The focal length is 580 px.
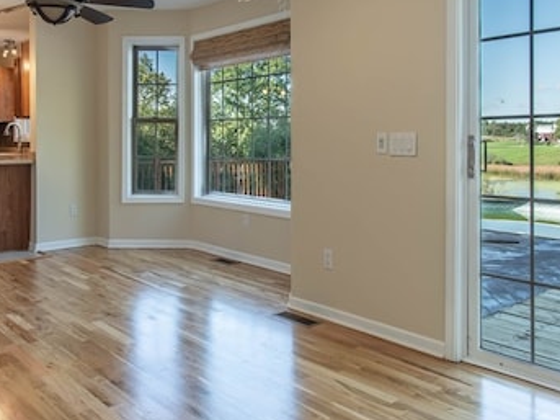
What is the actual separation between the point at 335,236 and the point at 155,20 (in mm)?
3556

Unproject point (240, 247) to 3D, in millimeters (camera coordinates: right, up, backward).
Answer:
(-378, -354, -5559)

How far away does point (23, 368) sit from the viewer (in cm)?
294

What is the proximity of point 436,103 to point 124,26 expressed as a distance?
4.11 metres

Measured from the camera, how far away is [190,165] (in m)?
6.06

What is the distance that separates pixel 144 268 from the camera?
5182mm

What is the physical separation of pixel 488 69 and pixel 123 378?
2363 millimetres

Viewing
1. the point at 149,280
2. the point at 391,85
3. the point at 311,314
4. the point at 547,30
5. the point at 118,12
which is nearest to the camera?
the point at 547,30

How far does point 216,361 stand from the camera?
3047mm

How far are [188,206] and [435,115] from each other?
3644 millimetres

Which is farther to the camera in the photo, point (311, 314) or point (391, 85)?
point (311, 314)

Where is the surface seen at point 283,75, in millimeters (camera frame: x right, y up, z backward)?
(28, 1212, -5138)

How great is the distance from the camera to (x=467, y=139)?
2.93 metres

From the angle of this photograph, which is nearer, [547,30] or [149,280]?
[547,30]

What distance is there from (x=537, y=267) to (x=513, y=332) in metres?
0.36

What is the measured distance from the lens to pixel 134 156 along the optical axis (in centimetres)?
620

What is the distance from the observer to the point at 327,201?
3700 millimetres

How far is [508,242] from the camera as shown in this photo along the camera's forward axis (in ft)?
9.45

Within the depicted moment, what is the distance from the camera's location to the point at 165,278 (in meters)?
4.83

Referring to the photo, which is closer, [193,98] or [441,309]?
[441,309]

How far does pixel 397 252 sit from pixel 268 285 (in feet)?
5.20

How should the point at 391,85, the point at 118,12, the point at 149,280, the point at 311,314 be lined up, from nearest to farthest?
the point at 391,85 → the point at 311,314 → the point at 149,280 → the point at 118,12

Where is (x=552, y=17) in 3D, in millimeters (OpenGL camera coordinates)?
(1261, 893, -2625)
